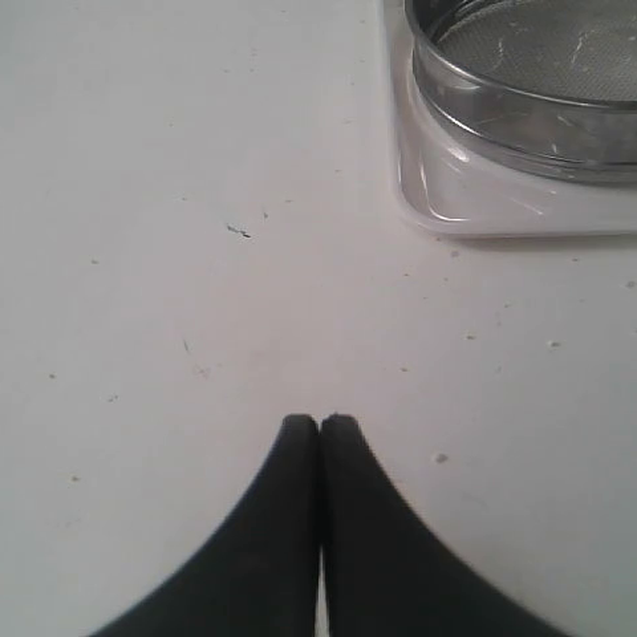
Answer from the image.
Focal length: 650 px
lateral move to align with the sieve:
Right by 9.3 cm.
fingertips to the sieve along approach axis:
19.8 cm.
